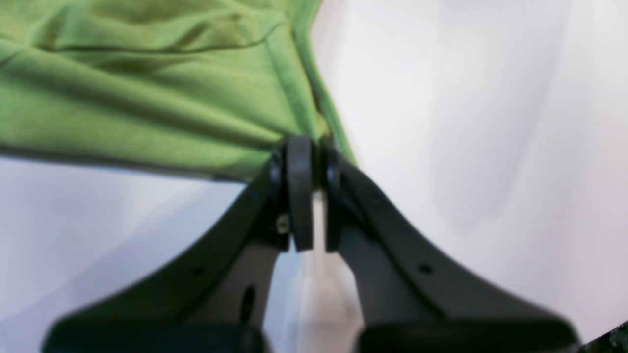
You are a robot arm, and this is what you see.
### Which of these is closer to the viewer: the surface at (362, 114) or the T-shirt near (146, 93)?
the T-shirt near (146, 93)

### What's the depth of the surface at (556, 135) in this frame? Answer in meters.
Its depth is about 0.167 m.

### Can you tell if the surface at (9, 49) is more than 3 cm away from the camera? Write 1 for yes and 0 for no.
1

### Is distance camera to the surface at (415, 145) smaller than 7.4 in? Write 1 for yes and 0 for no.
1

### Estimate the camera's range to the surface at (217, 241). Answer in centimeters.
Roughly 6.6 cm from the viewpoint.

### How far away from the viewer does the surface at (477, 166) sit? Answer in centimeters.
I'd say 15.0 cm.

